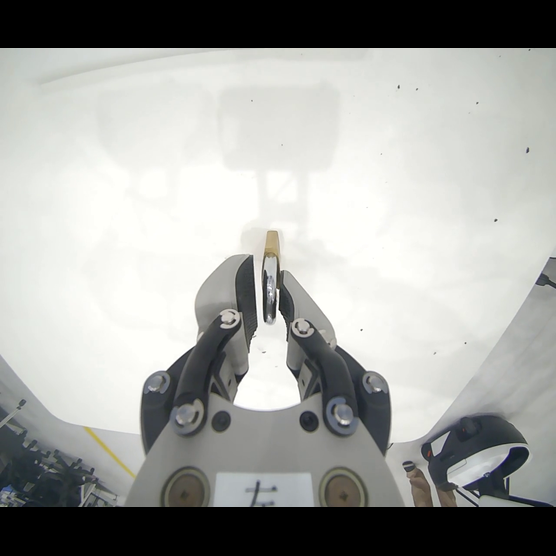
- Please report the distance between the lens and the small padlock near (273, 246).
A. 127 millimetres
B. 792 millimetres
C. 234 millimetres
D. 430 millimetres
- A
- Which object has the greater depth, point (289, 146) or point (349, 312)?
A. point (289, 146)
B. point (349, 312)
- B
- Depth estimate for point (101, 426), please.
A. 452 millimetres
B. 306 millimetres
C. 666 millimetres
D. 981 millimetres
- B
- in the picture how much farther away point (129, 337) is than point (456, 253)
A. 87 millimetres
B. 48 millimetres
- B
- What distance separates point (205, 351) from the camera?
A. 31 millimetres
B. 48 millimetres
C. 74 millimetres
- C
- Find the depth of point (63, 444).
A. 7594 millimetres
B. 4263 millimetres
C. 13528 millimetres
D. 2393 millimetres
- D
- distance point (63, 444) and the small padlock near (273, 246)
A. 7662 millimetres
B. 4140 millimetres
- B
